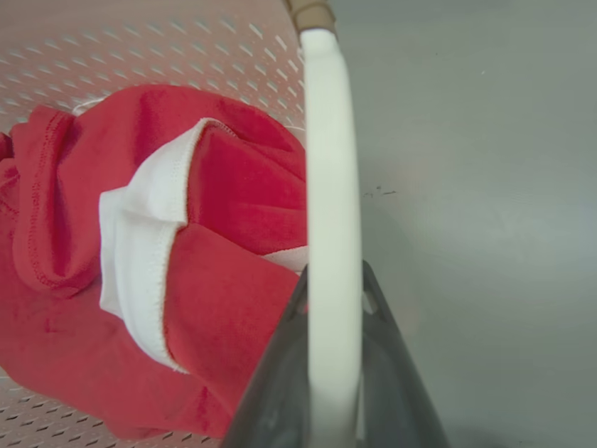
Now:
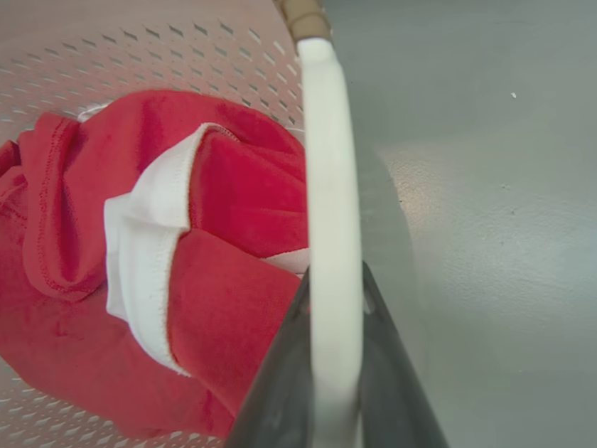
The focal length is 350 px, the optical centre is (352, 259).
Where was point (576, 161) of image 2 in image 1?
[563, 12]
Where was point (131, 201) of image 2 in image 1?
moved
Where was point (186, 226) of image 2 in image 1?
moved
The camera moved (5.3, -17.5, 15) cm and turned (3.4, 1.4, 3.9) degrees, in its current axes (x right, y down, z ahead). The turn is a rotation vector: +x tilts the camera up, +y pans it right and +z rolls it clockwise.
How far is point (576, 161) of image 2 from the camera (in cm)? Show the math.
Match in image 1: (563, 12)
Lens distortion: too large to triangulate
Estimated depth ~ 19.4 cm
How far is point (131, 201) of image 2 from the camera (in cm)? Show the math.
Match in image 1: it moved, so can't triangulate
Estimated depth ~ 15.2 cm
